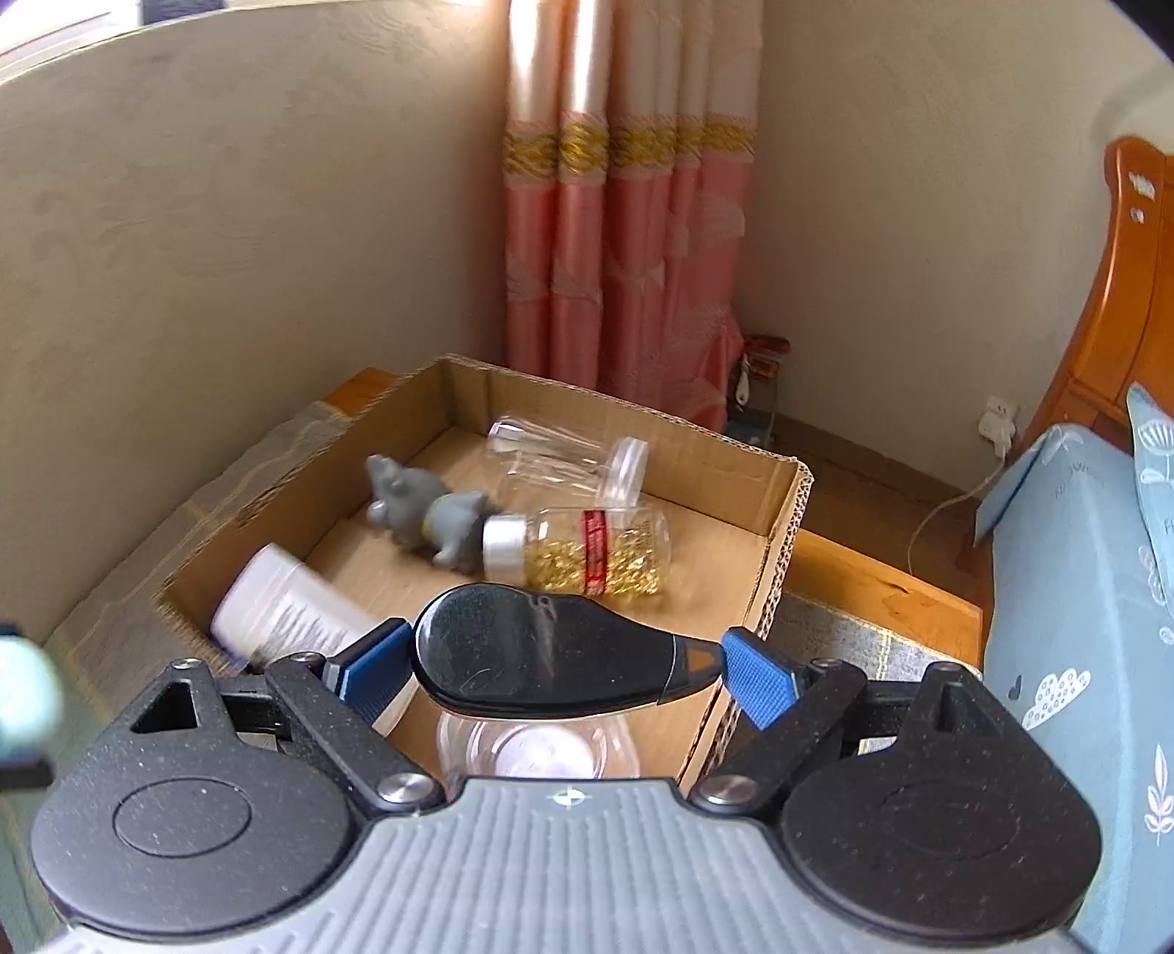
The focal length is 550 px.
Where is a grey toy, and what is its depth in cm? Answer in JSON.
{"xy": [413, 501], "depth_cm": 28.2}
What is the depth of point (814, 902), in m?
0.037
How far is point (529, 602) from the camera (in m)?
0.132
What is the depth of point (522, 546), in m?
0.271
